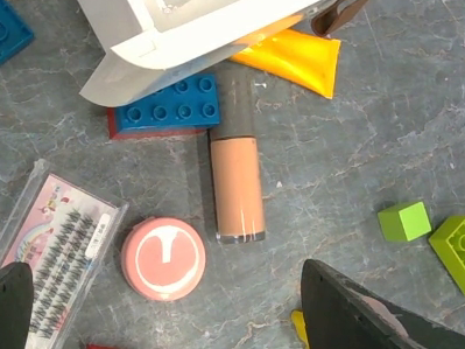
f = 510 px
Looking through the camera, the round pink disc @ column 164, row 246 is about 0.328 m away.
To fit around the round pink disc @ column 164, row 246, the fingers should spread 0.055 m.
